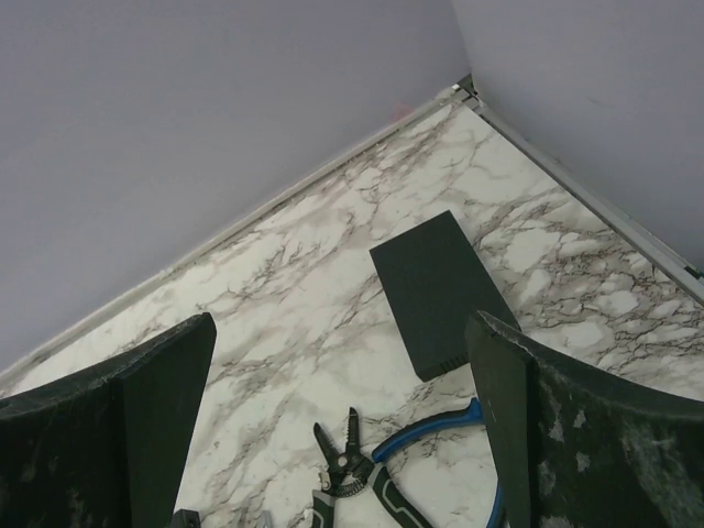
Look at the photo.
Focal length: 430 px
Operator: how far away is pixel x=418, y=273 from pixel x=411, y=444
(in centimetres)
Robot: 16.5 cm
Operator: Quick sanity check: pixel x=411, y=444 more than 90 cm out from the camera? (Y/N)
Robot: N
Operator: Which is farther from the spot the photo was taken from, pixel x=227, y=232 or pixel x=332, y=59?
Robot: pixel x=227, y=232
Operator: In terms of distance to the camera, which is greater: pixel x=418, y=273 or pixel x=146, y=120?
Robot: pixel x=146, y=120
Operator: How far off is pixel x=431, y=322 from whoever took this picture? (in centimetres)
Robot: 40.6 cm
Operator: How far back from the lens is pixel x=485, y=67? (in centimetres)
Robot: 58.0 cm
